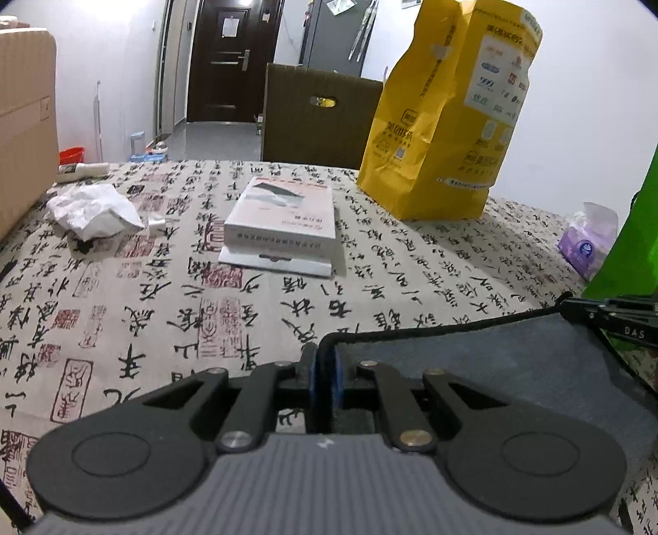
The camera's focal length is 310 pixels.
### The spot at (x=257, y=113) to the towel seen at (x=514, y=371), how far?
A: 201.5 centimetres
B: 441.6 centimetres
B

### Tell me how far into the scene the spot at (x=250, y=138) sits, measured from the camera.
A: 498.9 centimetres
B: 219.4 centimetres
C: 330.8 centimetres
C

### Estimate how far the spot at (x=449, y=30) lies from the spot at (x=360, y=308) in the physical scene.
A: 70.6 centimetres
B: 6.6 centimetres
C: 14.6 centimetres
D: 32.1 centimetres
D

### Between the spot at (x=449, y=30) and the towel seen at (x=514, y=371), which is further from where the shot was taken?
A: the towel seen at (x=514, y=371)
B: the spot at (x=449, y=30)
B

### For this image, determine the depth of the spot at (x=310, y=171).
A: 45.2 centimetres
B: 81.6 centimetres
A

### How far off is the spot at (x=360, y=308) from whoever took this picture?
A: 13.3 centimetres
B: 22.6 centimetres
B

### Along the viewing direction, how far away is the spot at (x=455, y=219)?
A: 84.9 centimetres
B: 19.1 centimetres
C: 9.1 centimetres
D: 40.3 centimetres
D

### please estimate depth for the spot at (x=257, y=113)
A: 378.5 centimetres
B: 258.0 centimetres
A

